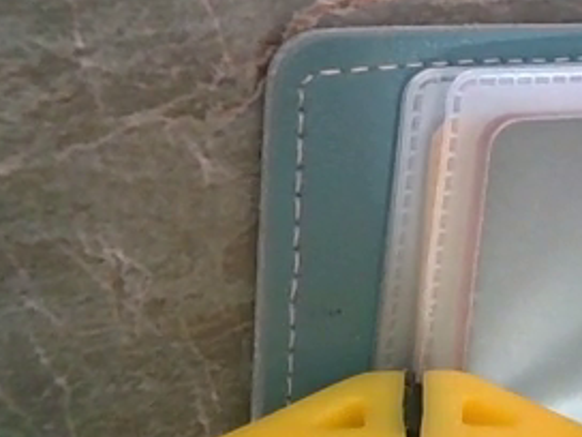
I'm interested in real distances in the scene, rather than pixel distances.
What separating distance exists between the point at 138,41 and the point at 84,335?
29 millimetres

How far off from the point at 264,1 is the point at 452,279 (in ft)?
0.122

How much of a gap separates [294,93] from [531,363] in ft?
0.146

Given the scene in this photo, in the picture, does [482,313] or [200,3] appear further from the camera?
[482,313]

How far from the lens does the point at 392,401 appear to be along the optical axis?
8.5 centimetres

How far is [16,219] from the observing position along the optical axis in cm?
7.6

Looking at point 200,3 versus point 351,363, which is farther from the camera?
point 351,363

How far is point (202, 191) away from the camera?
0.082 metres

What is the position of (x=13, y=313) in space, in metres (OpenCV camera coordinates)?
(-0.024, 0.008, 0.080)

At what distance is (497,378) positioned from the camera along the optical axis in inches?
3.89

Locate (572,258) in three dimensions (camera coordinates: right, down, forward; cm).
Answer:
(3.3, 0.5, 9.6)

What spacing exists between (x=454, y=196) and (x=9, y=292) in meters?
0.044

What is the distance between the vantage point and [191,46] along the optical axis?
0.075 meters

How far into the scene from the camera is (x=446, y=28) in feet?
0.273

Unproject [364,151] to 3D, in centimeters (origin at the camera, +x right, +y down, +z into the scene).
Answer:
(0.8, -0.7, 8.5)

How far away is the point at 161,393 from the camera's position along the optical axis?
0.090 metres

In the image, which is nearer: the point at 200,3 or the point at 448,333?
the point at 200,3

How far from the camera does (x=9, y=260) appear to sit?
0.256 feet

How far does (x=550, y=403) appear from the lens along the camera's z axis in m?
0.102

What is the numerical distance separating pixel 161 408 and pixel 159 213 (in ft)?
0.072
